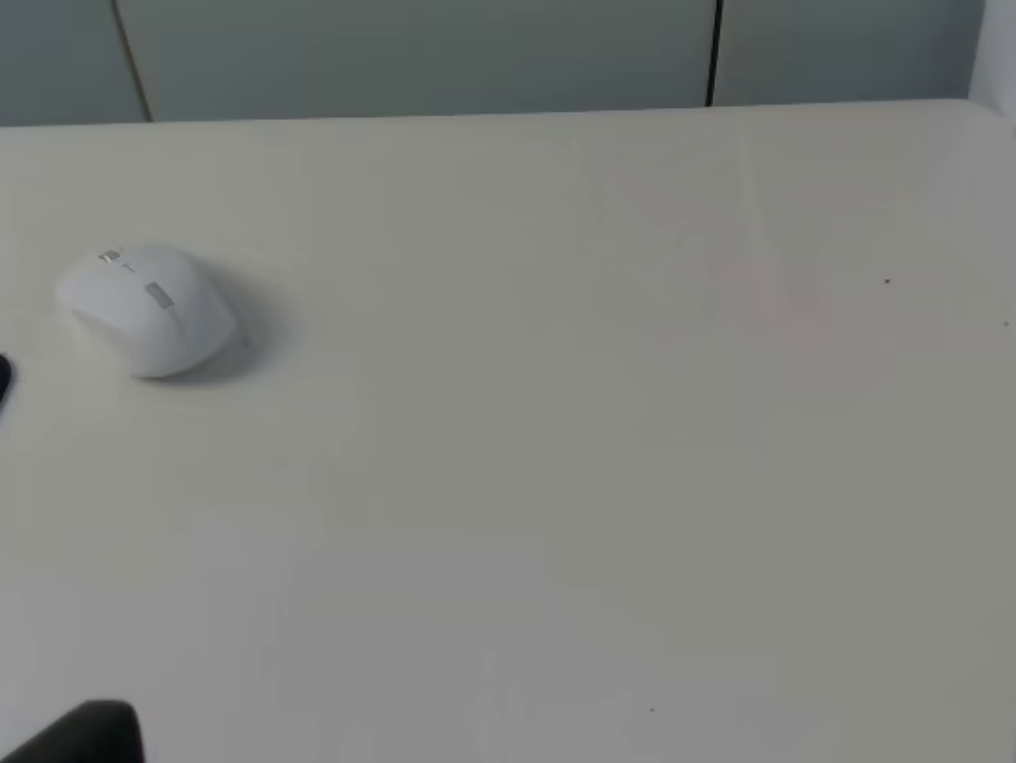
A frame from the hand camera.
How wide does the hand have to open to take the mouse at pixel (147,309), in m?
0.066 meters wide.

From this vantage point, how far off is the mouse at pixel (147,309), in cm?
Its depth is about 48.9 centimeters.

